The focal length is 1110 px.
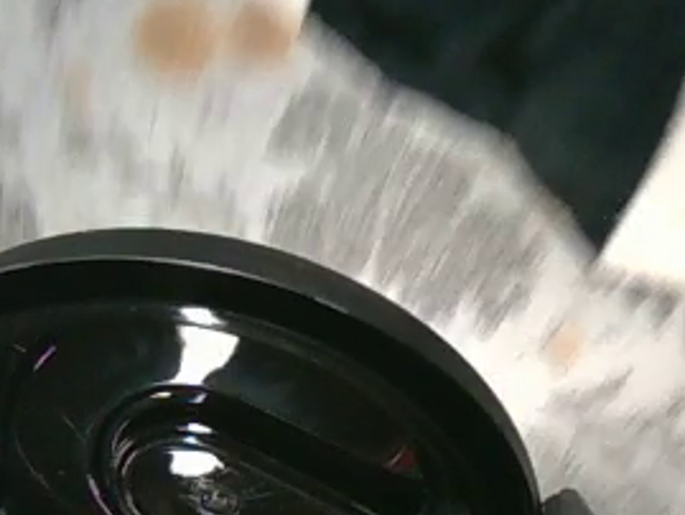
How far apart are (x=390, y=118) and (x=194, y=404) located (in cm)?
32.6

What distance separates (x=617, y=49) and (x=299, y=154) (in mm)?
180

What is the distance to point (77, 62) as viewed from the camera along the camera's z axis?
1.692 ft

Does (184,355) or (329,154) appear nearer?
(184,355)

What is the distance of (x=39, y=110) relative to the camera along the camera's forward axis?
522mm

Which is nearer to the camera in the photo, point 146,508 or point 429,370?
point 429,370

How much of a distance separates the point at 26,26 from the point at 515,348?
26.2 centimetres

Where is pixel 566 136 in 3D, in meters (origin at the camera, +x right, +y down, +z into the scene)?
(0.074, -0.040, 0.361)

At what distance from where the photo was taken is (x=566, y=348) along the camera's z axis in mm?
433

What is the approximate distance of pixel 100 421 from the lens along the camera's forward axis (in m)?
0.152

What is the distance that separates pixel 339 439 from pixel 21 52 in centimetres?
42.0

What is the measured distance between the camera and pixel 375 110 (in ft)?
1.527

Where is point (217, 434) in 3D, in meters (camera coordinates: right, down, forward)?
(-0.016, 0.024, 0.150)

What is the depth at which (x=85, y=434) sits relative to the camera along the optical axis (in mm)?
153

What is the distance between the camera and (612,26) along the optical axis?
32.4 cm

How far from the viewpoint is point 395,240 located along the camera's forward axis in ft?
1.510

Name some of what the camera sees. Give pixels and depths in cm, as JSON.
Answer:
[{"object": "black lid", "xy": [164, 465], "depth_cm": 15.3}]
